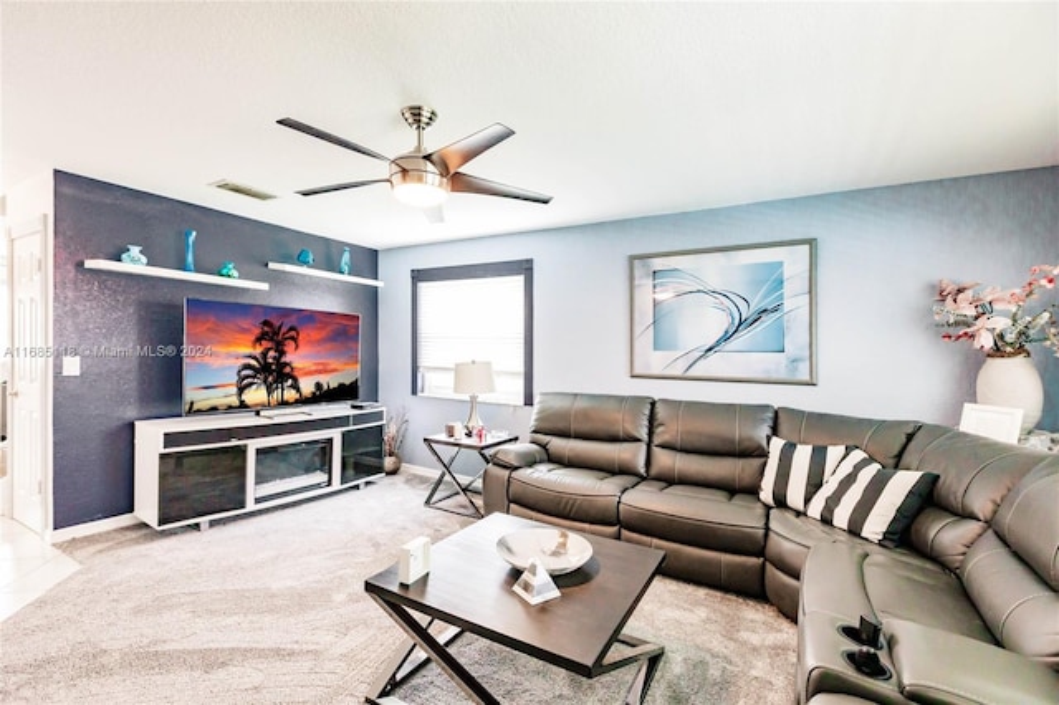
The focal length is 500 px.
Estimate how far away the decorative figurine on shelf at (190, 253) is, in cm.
389.7
